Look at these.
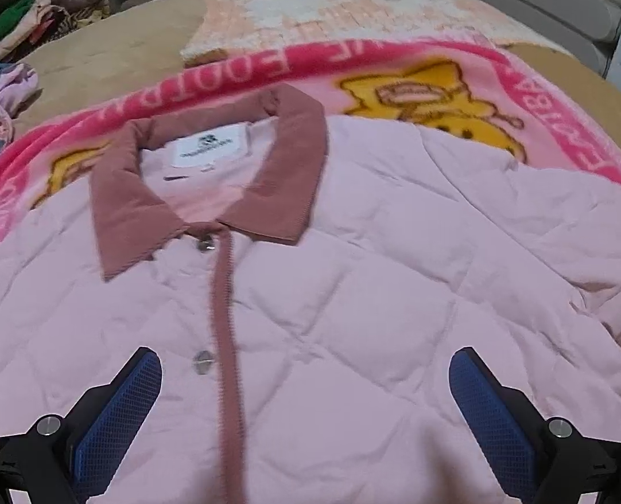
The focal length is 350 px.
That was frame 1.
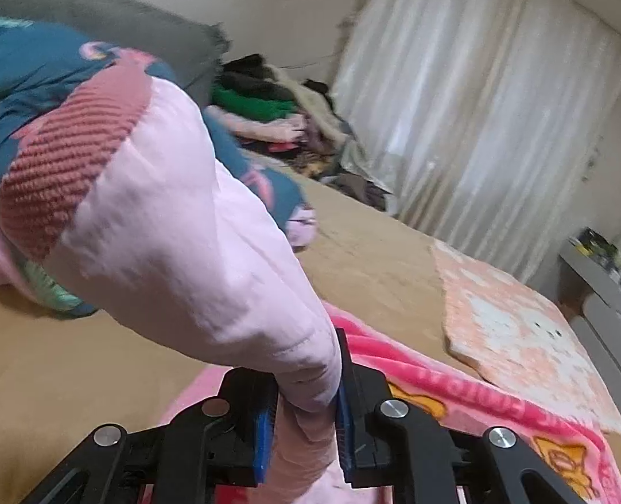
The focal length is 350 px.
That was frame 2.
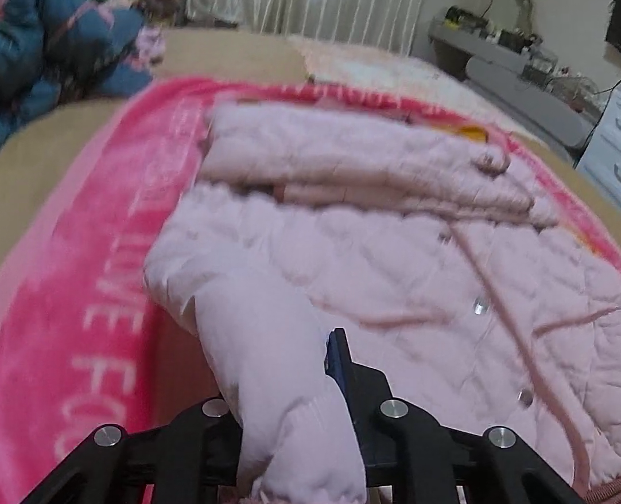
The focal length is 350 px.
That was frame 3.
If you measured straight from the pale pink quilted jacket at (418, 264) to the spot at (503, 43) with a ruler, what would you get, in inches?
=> 106.3in
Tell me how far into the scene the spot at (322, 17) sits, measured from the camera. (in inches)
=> 92.3in
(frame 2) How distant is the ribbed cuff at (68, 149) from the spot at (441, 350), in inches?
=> 34.1in
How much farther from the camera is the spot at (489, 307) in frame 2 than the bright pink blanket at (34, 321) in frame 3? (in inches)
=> 35.7in
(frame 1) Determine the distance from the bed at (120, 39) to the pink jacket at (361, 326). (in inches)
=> 40.9in
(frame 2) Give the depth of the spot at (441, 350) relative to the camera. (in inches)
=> 31.3in
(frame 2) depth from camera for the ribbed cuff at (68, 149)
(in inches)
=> 1.8in
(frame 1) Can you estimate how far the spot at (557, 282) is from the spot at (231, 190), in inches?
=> 9.9in
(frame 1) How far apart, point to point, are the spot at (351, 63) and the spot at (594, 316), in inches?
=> 15.5in
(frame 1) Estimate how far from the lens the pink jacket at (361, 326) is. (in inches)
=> 8.0in
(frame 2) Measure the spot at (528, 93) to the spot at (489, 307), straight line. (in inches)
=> 78.0in
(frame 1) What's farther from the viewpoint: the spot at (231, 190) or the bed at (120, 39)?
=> the bed at (120, 39)
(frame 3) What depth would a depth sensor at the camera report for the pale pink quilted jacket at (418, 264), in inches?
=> 12.6in
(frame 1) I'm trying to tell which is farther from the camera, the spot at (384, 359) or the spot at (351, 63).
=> the spot at (351, 63)
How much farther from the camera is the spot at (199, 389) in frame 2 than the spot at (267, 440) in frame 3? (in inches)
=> 15.9in
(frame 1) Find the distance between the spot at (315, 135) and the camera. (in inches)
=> 11.6in
